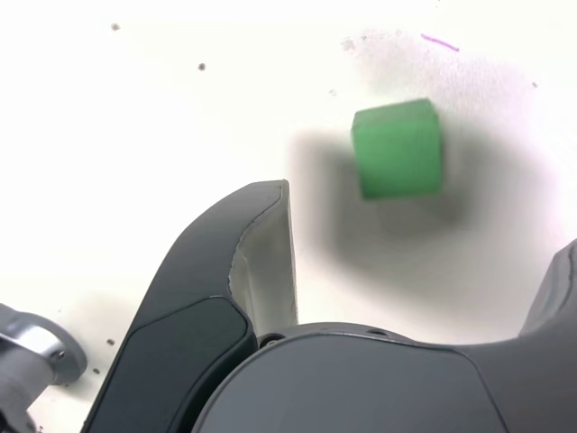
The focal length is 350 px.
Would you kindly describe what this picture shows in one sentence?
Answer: A dark grey robot gripper with open fingers is positioned over a white, slightly marked surface, with a green cube near its fingers.
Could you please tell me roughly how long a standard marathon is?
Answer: About 42 kilometres
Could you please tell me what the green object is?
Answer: It is a green cube.
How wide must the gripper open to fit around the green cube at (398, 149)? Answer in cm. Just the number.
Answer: 4.0
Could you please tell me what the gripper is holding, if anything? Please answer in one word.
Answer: Nothing
